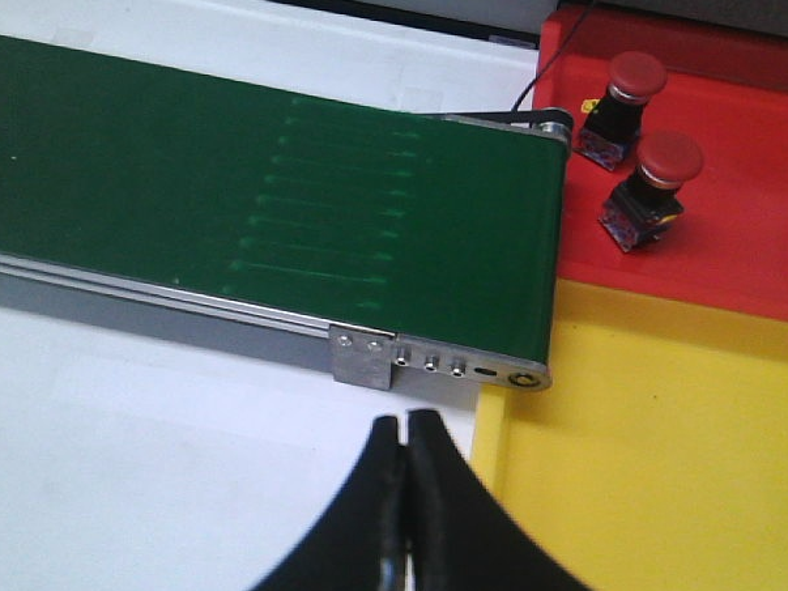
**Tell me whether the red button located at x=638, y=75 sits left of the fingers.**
no

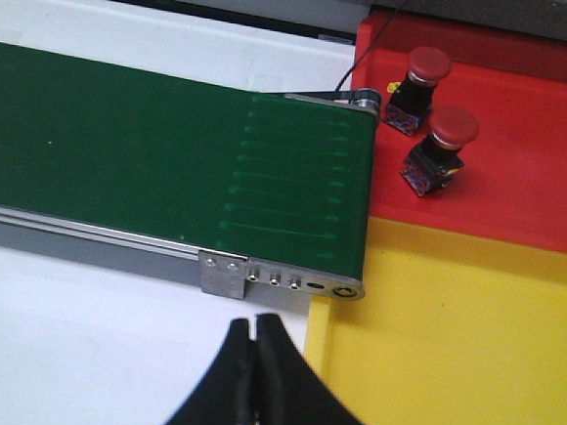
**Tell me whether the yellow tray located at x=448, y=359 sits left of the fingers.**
no

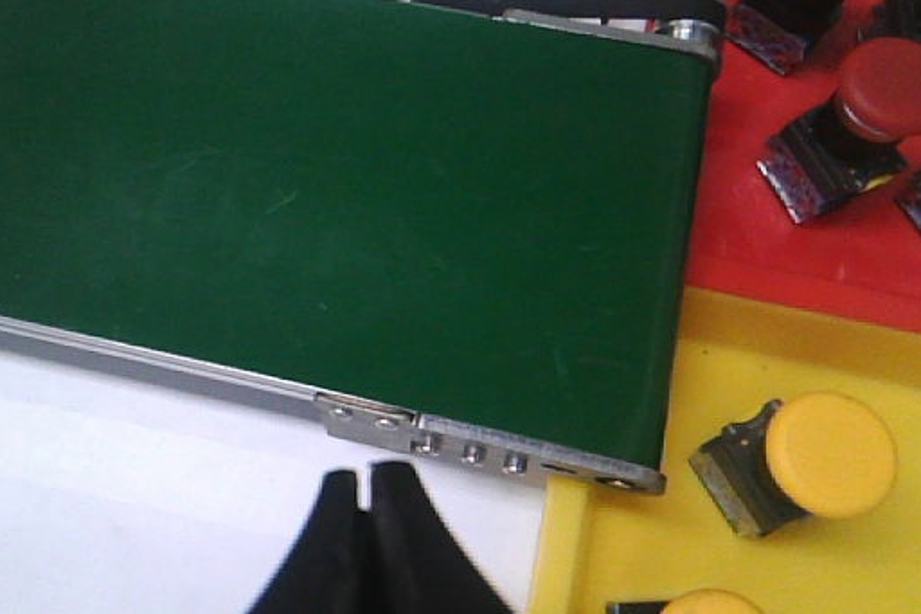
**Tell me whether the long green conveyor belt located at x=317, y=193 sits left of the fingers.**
yes

